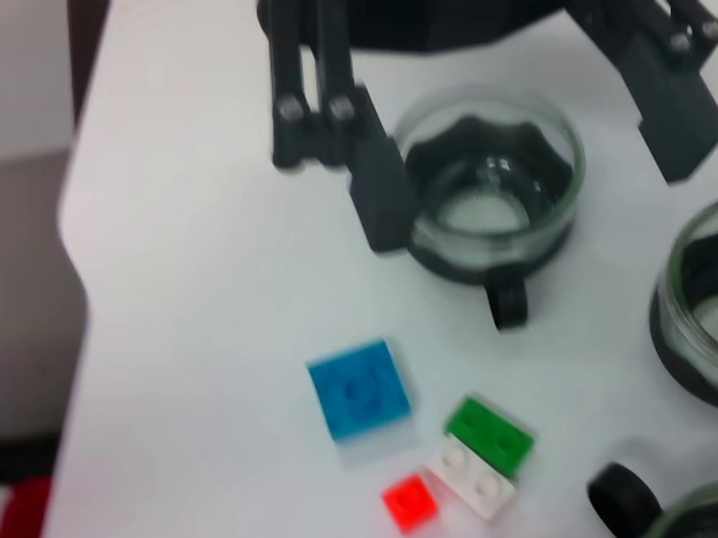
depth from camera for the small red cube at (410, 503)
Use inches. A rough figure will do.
11 inches
